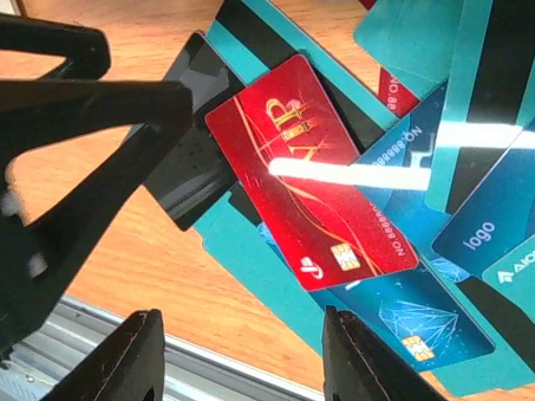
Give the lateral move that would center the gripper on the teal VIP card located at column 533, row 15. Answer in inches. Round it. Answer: right by 3 in
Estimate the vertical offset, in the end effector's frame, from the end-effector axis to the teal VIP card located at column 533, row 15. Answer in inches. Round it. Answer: up by 2 in
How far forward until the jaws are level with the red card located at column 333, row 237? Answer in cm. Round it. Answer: approximately 8 cm
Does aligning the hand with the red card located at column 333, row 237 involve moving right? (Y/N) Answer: Y
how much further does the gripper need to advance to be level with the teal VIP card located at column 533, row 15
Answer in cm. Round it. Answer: approximately 5 cm
